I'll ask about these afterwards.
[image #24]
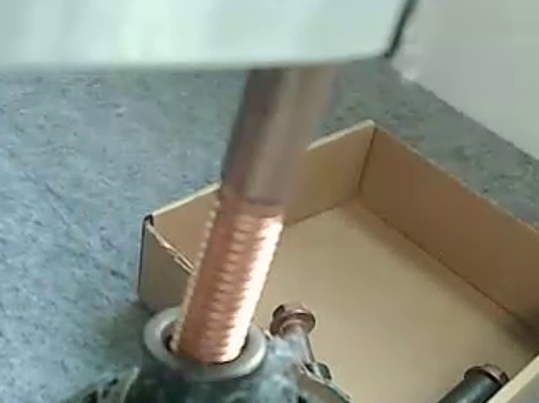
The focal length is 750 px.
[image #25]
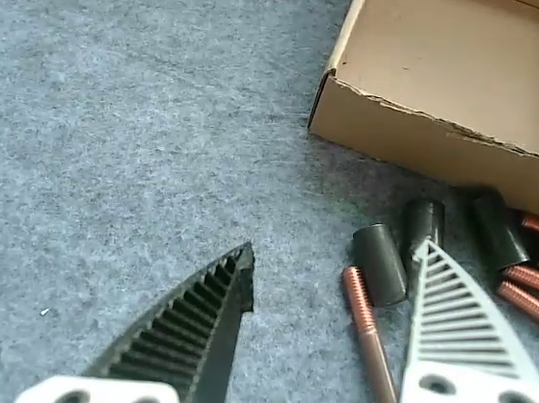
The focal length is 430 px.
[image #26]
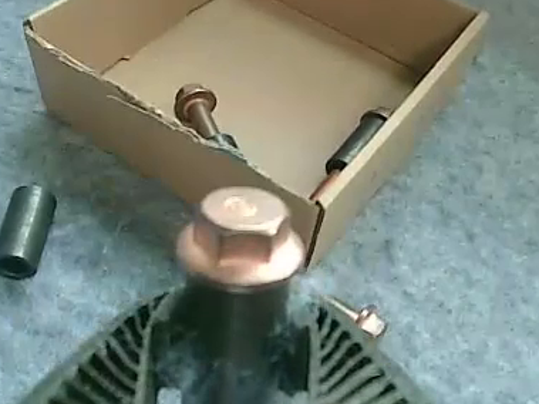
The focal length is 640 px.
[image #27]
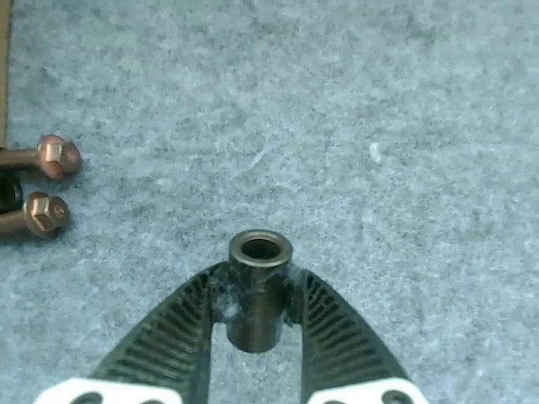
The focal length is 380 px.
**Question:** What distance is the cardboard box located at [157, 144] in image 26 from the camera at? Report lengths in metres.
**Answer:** Approx. 0.260 meters

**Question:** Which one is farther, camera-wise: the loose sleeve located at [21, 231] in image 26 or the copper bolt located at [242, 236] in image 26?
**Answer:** The loose sleeve

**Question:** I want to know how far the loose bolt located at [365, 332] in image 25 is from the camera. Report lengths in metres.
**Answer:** Approx. 0.184 meters

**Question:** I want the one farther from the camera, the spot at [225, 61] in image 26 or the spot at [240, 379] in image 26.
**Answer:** The spot at [225, 61] in image 26

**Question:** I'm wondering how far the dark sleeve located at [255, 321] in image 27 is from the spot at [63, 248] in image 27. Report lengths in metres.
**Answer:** Approx. 0.117 meters

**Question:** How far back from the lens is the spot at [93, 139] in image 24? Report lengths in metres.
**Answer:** Approx. 0.440 meters

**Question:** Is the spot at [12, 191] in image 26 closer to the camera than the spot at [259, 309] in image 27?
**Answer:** Nope

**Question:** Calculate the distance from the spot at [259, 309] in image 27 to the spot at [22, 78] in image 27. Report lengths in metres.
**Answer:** Approx. 0.173 meters

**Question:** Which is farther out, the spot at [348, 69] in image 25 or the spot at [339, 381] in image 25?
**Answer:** The spot at [348, 69] in image 25

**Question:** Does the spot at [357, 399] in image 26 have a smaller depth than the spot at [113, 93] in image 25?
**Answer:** Yep

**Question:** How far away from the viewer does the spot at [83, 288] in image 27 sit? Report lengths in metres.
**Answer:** Approx. 0.172 meters

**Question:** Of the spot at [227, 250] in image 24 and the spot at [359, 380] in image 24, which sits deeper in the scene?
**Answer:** The spot at [359, 380] in image 24

